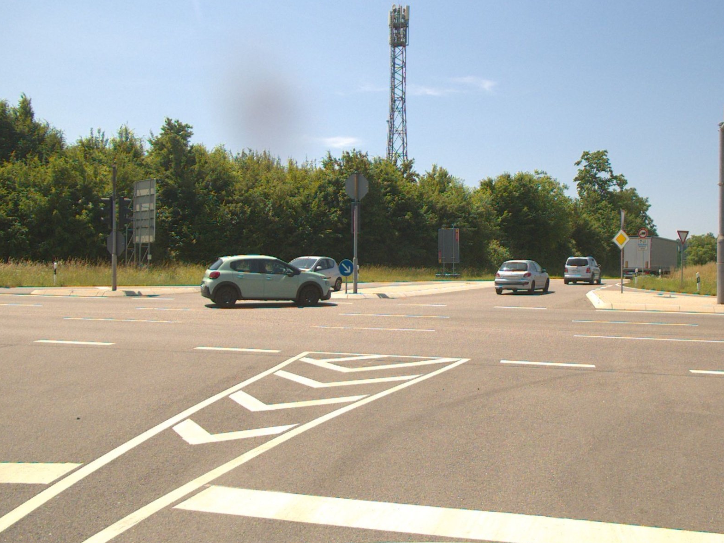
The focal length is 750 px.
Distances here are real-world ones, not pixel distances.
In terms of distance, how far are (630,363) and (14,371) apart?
913cm

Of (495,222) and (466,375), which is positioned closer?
(466,375)

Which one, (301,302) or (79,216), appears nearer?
(301,302)

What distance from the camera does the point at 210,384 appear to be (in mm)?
9370

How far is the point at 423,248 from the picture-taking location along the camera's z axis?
2698 inches

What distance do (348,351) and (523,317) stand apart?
793 cm

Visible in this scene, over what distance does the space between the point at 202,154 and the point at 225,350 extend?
50799 millimetres

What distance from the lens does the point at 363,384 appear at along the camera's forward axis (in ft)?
31.7

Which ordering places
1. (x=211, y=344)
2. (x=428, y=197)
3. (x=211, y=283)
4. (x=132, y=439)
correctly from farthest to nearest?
(x=428, y=197) → (x=211, y=283) → (x=211, y=344) → (x=132, y=439)

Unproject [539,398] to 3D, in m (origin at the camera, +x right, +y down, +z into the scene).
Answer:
(2.09, 1.42, 8.66)

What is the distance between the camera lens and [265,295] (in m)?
22.7

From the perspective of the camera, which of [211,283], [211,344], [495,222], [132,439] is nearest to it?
[132,439]

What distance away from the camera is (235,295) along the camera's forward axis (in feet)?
73.8

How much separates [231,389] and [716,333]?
11720 mm

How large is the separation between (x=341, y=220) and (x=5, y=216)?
80.4 ft

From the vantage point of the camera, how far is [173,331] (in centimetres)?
1596

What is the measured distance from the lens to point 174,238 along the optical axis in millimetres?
55870

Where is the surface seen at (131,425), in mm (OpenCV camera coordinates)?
(-2145, 1365, 7065)

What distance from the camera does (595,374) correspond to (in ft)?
34.7

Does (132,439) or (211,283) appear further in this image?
(211,283)

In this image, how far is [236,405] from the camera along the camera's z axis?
26.4 feet

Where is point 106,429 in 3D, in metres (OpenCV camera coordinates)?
(-2.30, 1.36, 6.86)

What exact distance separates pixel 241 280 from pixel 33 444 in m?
16.2
